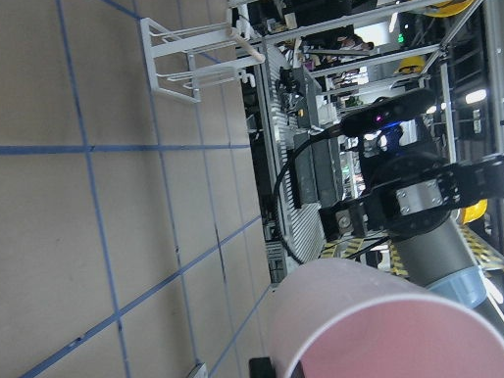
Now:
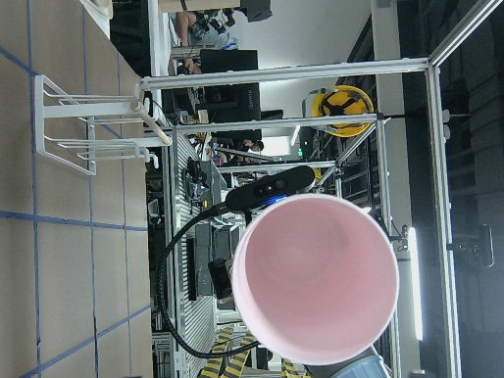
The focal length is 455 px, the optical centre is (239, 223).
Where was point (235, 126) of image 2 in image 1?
[325, 26]
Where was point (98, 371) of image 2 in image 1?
[224, 273]
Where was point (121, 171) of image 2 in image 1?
[220, 94]
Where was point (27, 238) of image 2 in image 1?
[157, 166]
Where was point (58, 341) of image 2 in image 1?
[191, 248]
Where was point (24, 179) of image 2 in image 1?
[146, 116]
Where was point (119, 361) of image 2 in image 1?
[240, 266]
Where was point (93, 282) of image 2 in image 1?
[211, 198]
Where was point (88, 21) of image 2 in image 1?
out of view
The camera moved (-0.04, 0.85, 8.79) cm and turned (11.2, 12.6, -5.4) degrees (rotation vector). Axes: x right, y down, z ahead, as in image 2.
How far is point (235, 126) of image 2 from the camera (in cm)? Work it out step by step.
Same point in image 1: (325, 26)
Lens distortion: small
Corrected for the turn = (325, 26) rotated by (-11.2, -12.6, 5.4) degrees = (234, 131)
Parallax in y = 131 - 126 = 5 px, too small to triangulate
Estimated depth ≈ 193.0 cm
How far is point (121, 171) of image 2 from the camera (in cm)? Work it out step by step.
Same point in image 1: (220, 94)
Lens distortion: small
Corrected for the turn = (220, 94) rotated by (-11.2, -12.6, 5.4) degrees = (128, 178)
Parallax in x = 128 - 121 = 7 px, too small to triangulate
Estimated depth ≈ 119.4 cm
